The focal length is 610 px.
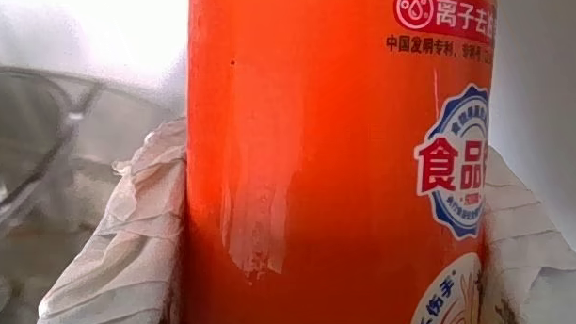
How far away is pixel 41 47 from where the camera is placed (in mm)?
286

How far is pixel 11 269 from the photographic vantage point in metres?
0.302

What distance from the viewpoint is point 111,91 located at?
28.3cm

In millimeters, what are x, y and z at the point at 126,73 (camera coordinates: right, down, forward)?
(-73, -39, 272)

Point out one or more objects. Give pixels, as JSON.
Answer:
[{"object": "orange detergent bottle", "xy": [336, 132]}]

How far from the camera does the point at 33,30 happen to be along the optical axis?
0.925ft

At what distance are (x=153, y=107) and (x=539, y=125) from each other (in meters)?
0.162

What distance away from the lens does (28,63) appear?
0.297 m

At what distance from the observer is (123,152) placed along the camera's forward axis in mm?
304

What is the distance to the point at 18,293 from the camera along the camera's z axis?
0.300 meters

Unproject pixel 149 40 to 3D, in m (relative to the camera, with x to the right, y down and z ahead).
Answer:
(-0.059, -0.051, 0.256)

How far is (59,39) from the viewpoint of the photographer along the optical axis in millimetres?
278
